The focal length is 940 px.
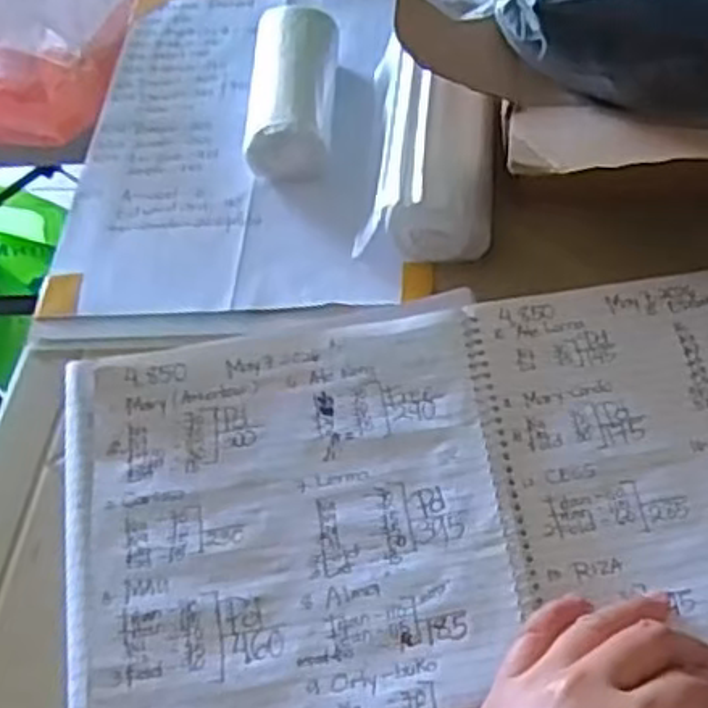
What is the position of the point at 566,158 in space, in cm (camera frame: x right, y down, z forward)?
(10.1, -9.2, 43.5)

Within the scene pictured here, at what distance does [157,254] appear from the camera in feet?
1.84

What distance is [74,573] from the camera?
0.43 metres

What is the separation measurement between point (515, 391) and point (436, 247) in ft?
0.32

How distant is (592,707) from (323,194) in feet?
1.13

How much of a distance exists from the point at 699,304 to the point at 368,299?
0.18m

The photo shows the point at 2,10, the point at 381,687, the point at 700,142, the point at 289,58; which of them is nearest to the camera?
the point at 381,687

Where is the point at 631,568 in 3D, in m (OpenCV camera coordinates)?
(0.124, 0.096, 0.408)

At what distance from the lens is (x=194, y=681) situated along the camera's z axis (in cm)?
39.9

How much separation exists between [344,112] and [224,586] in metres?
0.31

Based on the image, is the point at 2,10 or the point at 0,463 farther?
the point at 2,10

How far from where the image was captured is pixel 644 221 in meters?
0.53

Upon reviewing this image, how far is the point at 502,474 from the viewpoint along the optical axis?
432mm

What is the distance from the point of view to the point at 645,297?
1.554 ft

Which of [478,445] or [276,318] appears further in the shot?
[276,318]

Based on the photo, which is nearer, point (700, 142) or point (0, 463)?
point (700, 142)

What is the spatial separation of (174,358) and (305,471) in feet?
0.30

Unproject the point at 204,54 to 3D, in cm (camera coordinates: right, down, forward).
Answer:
(-9.9, -20.2, 65.6)

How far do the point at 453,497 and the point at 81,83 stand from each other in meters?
0.44

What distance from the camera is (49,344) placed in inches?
21.31

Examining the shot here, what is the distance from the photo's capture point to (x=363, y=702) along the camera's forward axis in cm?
38.6

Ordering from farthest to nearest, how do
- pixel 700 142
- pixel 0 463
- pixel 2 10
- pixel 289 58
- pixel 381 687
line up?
pixel 2 10
pixel 289 58
pixel 0 463
pixel 700 142
pixel 381 687

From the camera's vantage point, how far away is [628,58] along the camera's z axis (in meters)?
0.44
